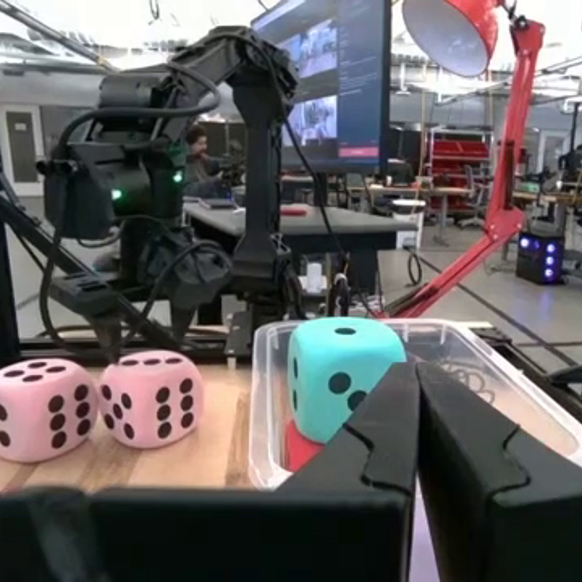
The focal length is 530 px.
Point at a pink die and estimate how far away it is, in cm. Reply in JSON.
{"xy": [37, 395], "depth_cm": 48.7}
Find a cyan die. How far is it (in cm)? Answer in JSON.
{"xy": [343, 348], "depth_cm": 38.3}
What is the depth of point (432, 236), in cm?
580.1
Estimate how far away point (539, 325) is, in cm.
369.7
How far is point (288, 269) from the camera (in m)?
0.750
